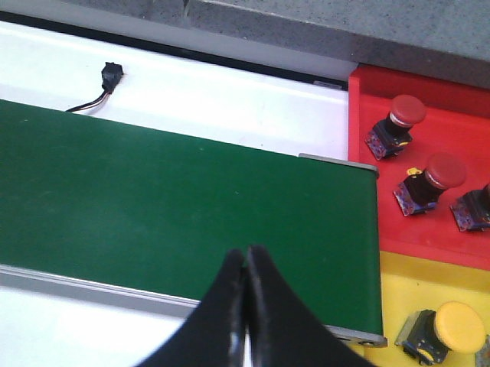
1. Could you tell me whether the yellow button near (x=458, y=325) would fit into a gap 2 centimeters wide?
No
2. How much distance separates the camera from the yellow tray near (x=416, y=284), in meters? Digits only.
0.374
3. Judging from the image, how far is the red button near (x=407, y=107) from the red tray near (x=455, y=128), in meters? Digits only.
0.141
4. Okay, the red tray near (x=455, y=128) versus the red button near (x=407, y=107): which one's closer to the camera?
red button
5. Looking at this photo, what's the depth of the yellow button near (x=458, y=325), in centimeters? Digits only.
28.2
